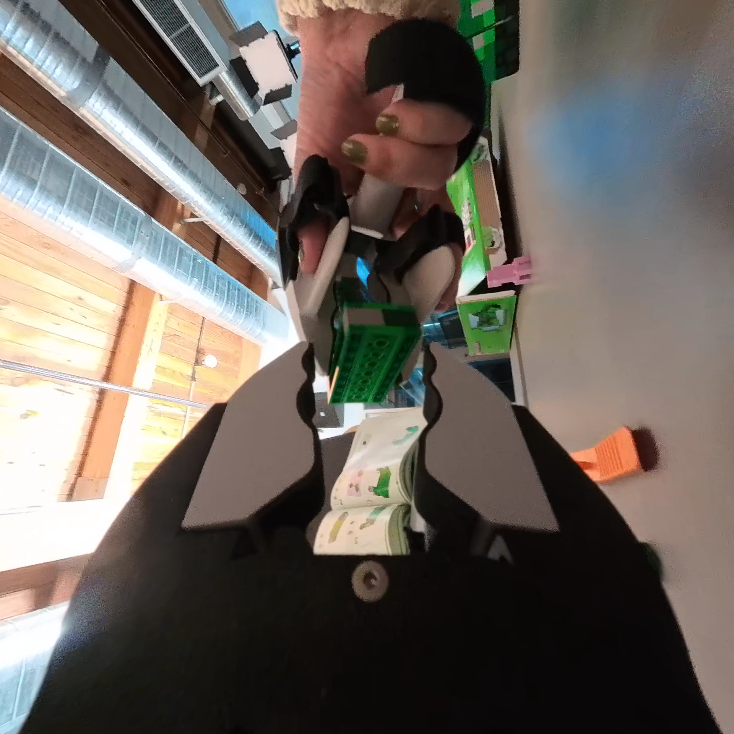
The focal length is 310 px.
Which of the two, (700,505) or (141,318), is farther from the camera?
(141,318)

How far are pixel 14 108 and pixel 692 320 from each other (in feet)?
11.412

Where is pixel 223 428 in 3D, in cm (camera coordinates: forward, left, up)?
(8.3, 3.8, -1.7)

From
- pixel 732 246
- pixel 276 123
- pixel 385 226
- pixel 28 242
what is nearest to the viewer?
pixel 732 246

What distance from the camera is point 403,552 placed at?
1.317ft

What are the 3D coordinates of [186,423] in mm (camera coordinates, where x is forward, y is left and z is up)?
(2924, 1712, -532)

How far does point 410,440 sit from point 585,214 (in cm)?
40.7

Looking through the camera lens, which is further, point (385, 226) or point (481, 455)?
point (385, 226)

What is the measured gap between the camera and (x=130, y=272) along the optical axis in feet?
6.888

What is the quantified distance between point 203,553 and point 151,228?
2720 millimetres

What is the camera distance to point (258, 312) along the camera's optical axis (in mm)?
3072

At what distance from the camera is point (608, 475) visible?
13.3 centimetres

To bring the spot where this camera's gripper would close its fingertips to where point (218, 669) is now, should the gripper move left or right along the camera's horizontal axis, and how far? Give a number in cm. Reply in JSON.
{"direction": "left", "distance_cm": 2.0}

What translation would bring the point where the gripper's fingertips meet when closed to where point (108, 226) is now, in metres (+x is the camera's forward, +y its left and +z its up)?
(1.734, 1.578, 0.850)

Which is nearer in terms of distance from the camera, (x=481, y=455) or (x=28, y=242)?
(x=481, y=455)

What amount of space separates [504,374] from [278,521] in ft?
13.539

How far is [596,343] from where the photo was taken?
0.146 meters

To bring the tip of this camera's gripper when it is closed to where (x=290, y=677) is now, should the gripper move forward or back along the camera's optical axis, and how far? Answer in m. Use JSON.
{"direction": "back", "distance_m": 0.104}

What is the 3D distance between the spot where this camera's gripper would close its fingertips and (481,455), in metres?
0.080

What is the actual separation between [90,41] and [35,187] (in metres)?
1.006

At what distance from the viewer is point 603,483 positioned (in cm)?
15.3

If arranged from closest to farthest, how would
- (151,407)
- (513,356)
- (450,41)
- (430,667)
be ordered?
(430,667)
(450,41)
(513,356)
(151,407)

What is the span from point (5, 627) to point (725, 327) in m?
2.255

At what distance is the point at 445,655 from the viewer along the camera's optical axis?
0.042 m

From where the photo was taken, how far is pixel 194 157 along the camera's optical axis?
7.935 ft

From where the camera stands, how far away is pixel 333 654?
4.2 cm

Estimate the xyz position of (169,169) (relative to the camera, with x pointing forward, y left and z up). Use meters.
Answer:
(2.256, 1.443, 1.446)
